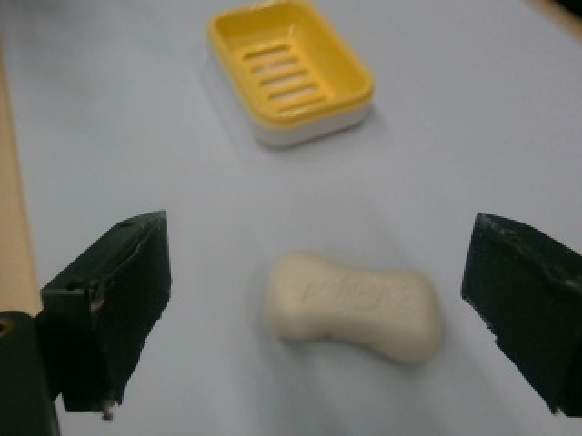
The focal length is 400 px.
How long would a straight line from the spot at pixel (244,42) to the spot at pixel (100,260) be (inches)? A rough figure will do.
Roughly 12 inches in a straight line.
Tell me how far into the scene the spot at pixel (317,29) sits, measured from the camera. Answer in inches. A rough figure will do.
The depth is 13 inches.
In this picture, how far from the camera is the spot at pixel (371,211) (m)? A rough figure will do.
0.27 meters.
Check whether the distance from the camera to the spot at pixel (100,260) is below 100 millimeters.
yes
